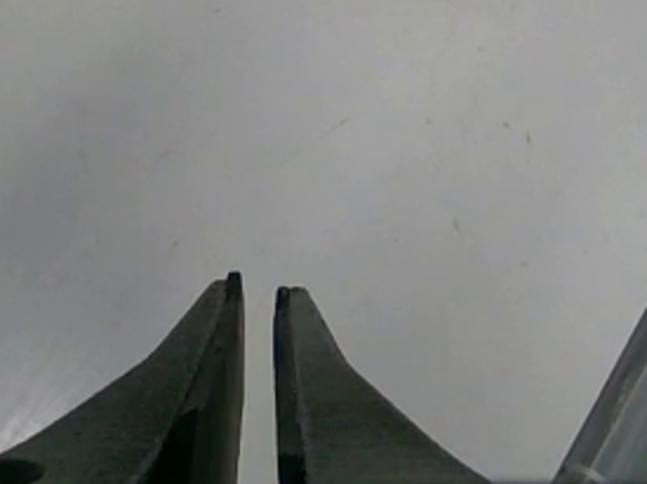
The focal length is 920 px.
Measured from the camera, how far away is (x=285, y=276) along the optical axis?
37.4 centimetres

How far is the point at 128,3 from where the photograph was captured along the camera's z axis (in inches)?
13.45

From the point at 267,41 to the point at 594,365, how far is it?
0.225 meters

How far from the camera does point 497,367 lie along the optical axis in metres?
0.426

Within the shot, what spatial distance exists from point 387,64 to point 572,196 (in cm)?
11.9

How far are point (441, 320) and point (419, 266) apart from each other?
2.6 cm

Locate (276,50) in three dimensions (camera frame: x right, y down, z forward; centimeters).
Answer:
(-1.9, -7.8, 37.2)

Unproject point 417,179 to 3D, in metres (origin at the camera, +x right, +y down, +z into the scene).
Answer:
(0.041, -0.028, 0.404)

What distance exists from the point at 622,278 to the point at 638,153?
6.4cm

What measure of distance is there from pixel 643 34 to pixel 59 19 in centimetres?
29.7

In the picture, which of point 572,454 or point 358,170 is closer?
point 358,170

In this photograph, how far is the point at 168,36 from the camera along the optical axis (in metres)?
0.350

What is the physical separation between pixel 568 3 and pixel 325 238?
177 mm

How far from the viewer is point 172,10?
13.80 inches

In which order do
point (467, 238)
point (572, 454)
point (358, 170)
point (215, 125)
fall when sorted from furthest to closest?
point (572, 454) → point (467, 238) → point (358, 170) → point (215, 125)

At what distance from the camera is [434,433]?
40.9cm

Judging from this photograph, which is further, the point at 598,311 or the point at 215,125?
the point at 598,311

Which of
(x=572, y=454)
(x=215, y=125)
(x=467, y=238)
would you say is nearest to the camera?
(x=215, y=125)

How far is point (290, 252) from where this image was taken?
37.5 centimetres

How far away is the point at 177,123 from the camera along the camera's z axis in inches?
13.84

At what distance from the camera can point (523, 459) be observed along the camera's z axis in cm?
43.3

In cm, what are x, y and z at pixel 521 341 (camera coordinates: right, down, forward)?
(9.1, 4.6, 43.2)

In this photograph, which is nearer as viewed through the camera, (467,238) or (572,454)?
(467,238)
